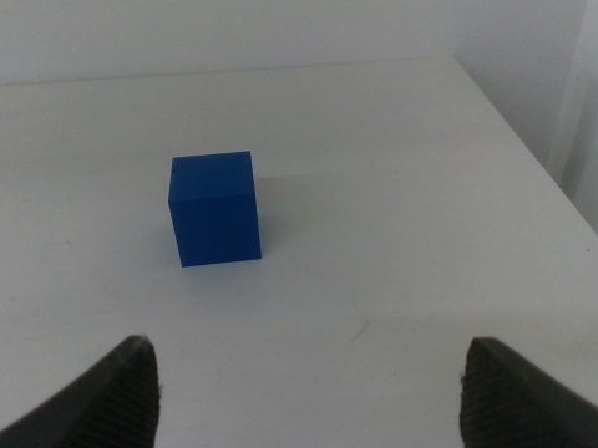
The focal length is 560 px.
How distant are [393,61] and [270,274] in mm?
368

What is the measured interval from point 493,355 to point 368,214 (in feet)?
0.945

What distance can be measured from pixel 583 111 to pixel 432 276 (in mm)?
390

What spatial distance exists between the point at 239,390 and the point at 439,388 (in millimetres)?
96

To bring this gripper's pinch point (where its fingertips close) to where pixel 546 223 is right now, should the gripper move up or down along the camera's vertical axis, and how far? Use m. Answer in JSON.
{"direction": "up", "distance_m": 0.033}

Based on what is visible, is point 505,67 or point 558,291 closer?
point 558,291

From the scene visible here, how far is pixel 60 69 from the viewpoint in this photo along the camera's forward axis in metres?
0.607

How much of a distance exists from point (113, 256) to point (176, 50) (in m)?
0.321

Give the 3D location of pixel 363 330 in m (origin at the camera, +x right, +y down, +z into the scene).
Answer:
(0.035, 0.058, 0.306)

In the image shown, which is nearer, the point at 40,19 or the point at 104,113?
the point at 104,113

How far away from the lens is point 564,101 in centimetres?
65.7

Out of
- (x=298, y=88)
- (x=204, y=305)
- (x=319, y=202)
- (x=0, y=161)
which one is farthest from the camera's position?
(x=298, y=88)

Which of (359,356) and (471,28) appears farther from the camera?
(471,28)

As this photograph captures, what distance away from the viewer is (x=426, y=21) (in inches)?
23.94

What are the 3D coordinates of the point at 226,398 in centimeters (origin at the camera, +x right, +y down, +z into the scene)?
(-3.5, 8.5, 27.2)

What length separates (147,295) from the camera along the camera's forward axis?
1.088 feet

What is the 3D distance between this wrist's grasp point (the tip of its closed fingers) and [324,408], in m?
0.157

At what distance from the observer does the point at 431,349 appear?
0.294 meters

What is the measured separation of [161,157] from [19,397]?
0.240m

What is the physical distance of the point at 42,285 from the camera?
1.116 ft

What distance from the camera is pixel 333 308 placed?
1.049 feet

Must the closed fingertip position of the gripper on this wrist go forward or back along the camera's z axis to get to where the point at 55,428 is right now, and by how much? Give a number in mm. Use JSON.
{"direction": "back", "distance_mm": 41}

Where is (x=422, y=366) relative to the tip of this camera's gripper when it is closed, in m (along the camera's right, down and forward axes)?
(0.060, 0.039, 0.166)

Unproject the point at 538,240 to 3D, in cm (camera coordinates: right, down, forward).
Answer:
(15.1, 1.1, 36.4)

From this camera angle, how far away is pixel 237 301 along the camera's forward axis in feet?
1.071

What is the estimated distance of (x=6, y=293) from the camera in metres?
0.335

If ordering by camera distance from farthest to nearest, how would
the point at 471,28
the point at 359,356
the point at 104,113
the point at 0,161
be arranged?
1. the point at 471,28
2. the point at 104,113
3. the point at 0,161
4. the point at 359,356
